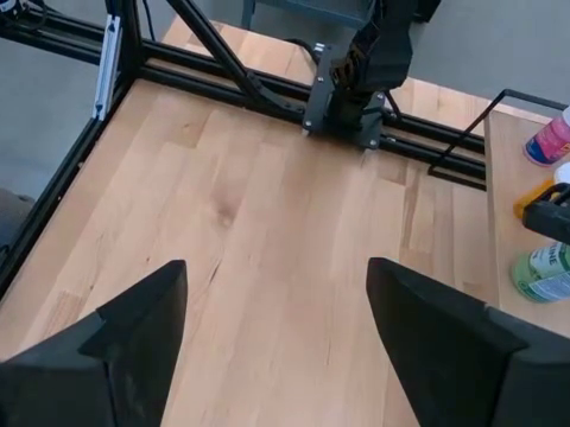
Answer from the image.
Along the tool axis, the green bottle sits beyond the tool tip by 20.1 cm.
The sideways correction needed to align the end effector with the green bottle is 26.5 cm right.
